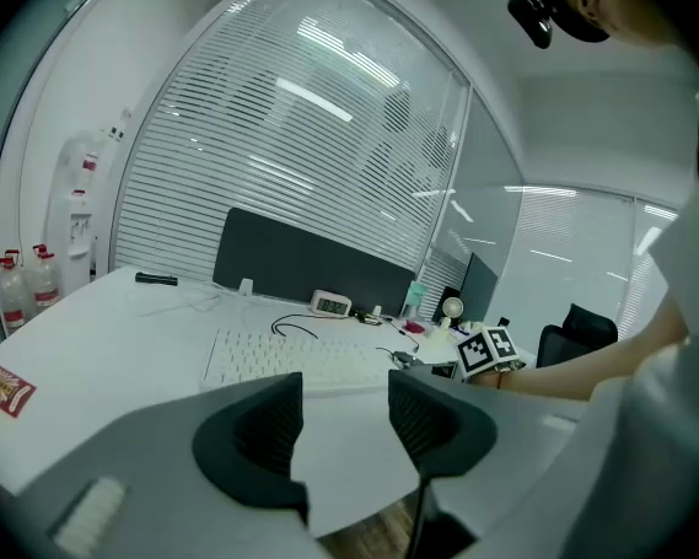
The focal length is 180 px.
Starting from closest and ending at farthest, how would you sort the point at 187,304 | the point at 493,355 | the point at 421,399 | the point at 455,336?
the point at 421,399 → the point at 493,355 → the point at 187,304 → the point at 455,336

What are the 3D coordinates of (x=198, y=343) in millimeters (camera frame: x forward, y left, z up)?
(268, 271, -113)

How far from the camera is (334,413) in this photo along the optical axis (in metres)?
0.24

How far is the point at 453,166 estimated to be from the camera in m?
0.85

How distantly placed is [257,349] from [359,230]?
0.57 meters

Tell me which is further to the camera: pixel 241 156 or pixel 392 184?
pixel 392 184

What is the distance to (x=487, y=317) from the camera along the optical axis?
63.82 inches

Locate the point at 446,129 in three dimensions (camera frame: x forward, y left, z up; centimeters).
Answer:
(81.3, -54.4, 85.1)

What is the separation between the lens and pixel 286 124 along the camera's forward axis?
0.49m

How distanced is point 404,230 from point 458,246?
483 mm

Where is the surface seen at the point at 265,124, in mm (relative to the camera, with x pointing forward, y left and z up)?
(459, 263, 490)

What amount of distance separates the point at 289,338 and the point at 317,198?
0.48 m

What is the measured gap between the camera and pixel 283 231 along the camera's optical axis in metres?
0.54

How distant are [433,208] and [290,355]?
0.94 metres

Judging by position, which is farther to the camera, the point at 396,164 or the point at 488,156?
the point at 488,156

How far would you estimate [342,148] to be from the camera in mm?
600

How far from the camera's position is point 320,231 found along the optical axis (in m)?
0.65

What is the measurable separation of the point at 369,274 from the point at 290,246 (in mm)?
325

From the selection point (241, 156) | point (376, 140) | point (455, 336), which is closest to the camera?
point (241, 156)

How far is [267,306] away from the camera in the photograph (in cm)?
52.8

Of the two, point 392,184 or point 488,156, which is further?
point 488,156

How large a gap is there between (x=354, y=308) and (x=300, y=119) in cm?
72.5

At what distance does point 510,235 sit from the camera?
148.8cm
